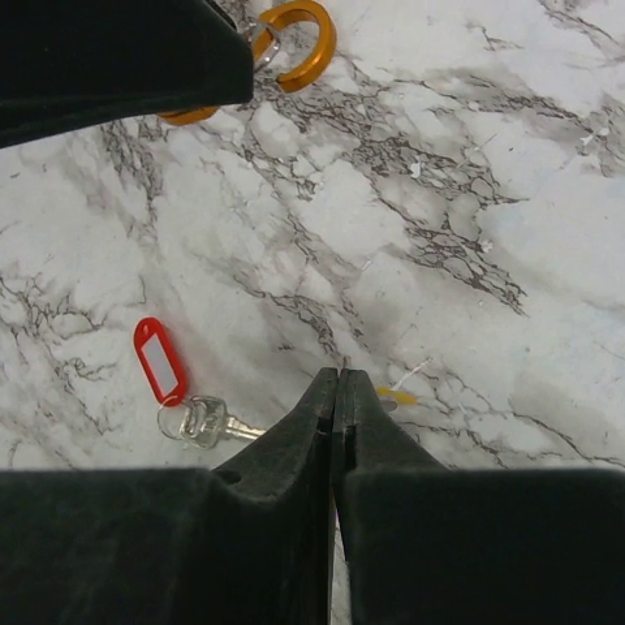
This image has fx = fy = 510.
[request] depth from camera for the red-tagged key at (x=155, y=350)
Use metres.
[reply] It's roughly 0.259 metres from the lens.
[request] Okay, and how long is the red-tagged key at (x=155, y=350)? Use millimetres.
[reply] I'd guess 48 millimetres.
